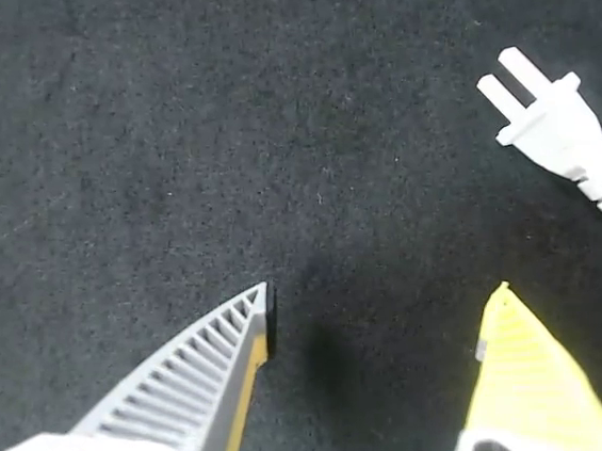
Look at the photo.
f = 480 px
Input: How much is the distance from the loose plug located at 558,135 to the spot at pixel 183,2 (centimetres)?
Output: Roughly 12.0cm.
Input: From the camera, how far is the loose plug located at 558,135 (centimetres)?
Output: Roughly 12.4cm.
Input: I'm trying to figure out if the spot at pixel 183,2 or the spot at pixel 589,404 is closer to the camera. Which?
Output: The spot at pixel 589,404.
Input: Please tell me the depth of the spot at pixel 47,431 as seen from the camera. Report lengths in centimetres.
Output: Roughly 14.2cm.
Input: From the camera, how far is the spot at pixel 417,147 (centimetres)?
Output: Roughly 14.3cm.
